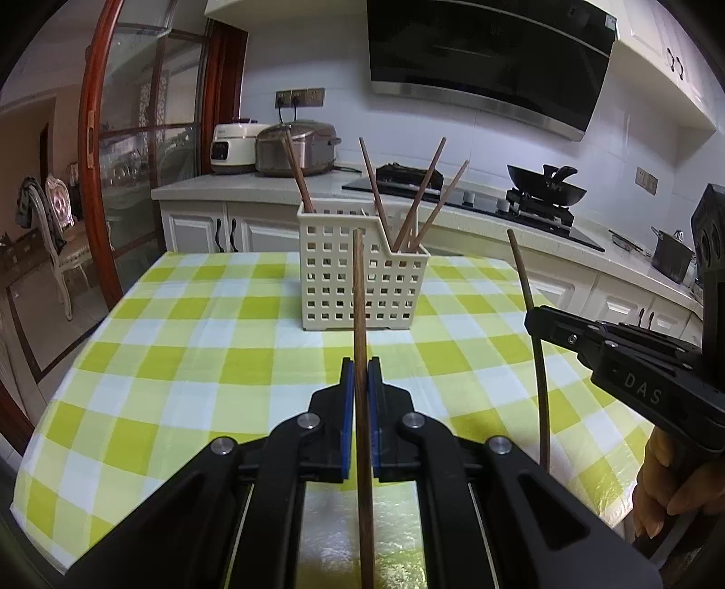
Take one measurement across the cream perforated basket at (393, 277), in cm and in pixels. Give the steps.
Actual size ≈ 14.1 cm
Edges: (300, 264), (426, 263)
Apparent size = √((426 − 300)² + (264 − 263)²) = 126 px
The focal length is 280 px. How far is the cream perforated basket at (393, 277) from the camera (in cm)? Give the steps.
Distance from the camera = focal length × actual size / apparent size = 280 × 14.1 / 126 = 31.3 cm
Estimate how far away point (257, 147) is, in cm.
84.5
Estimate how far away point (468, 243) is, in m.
0.64
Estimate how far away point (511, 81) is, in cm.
68.3
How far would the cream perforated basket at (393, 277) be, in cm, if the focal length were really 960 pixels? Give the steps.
Distance from the camera = focal length × actual size / apparent size = 960 × 14.1 / 126 = 107.4 cm
